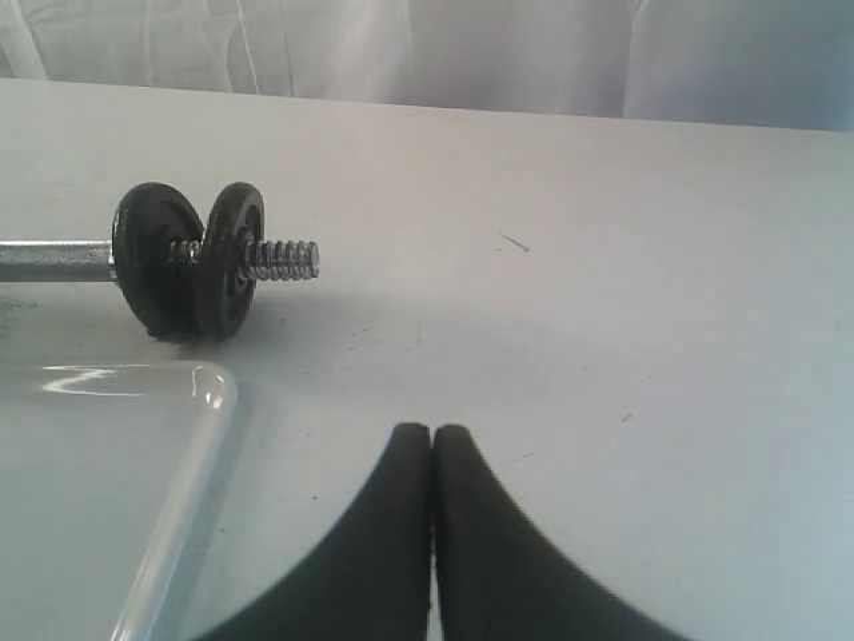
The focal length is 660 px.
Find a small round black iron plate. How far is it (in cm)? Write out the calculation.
Pixel: (155, 217)
Edge pixels: (153, 336), (159, 182)
Apparent size = sqrt((159 - 153)**2 + (336 - 182)**2) = 154 px
Actual size ~ 8.5 cm
Depth = focal length * actual size / apparent size = 660 * 8.5 / 154 = 36.4 cm
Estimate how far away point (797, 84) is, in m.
0.62
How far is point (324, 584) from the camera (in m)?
0.06
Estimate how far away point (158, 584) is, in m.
0.27
